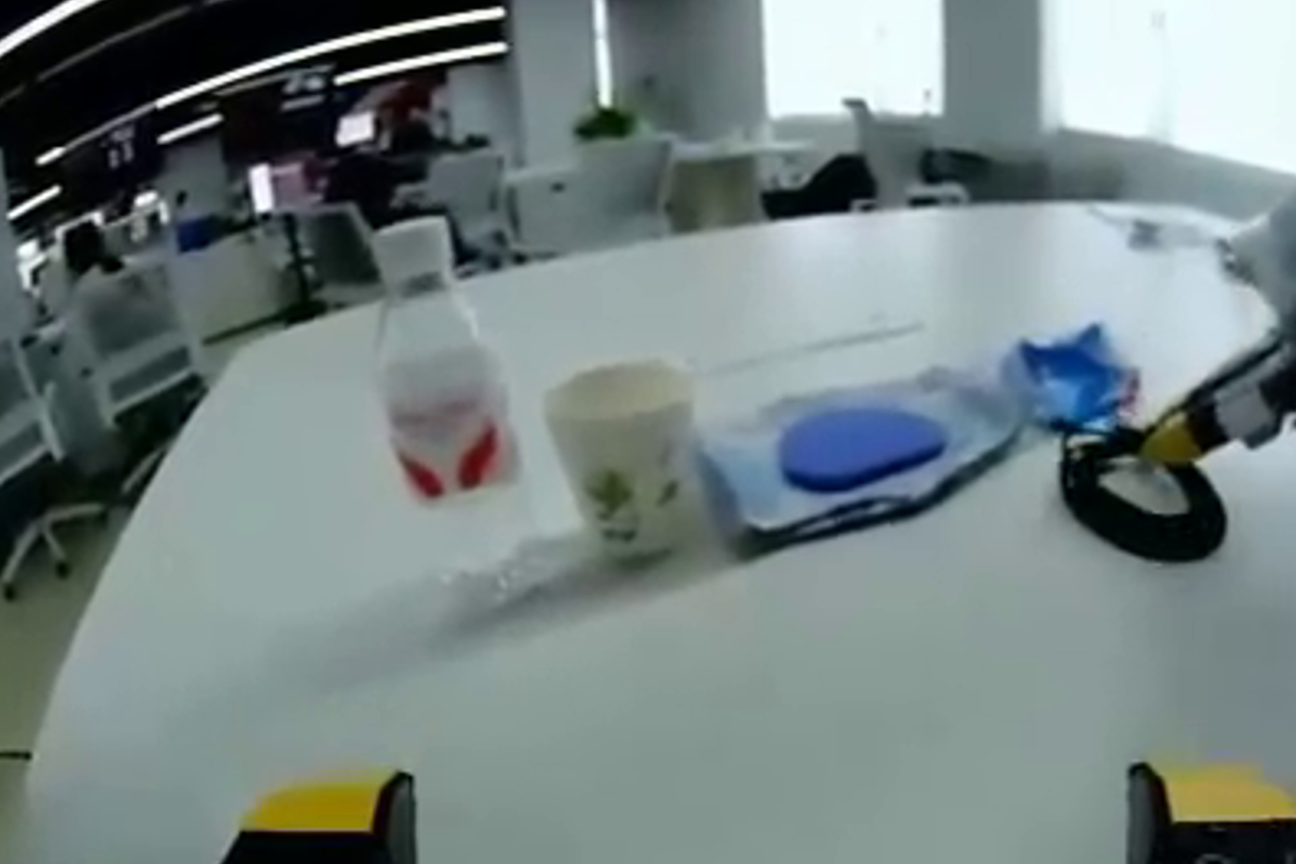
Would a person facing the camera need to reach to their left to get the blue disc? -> yes
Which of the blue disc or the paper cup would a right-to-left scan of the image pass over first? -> the blue disc
